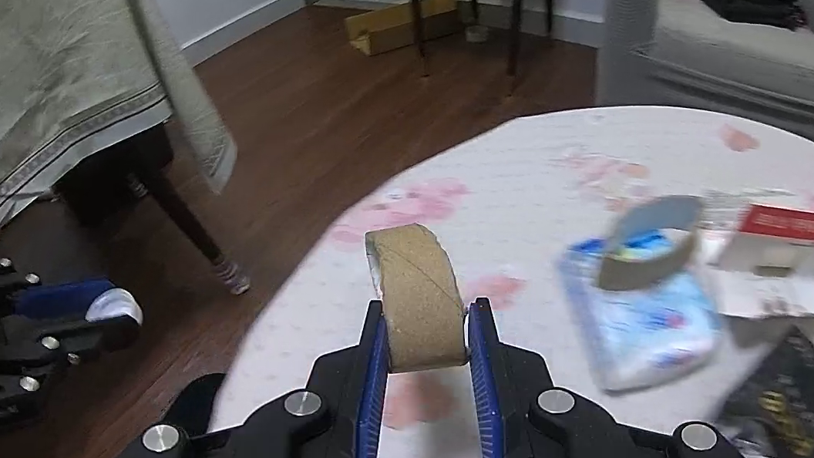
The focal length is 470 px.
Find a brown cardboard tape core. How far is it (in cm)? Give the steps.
Position in the image: (416, 298)
Endpoints: (405, 225), (432, 369)
Apparent span = √((432 − 405)² + (369 − 225)²) = 147 px
Real span ≈ 3.9 cm
Depth = focal length × real span / apparent span = 470 × 3.9 / 147 = 12.5 cm
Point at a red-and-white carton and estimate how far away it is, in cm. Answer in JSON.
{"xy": [788, 240], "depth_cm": 18.2}
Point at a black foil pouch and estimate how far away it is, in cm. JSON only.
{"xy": [788, 406], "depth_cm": 12.6}
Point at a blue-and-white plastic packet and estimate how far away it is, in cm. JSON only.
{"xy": [650, 325], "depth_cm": 17.1}
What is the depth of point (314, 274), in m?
0.232
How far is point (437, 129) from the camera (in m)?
1.257
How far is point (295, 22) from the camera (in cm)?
207.9
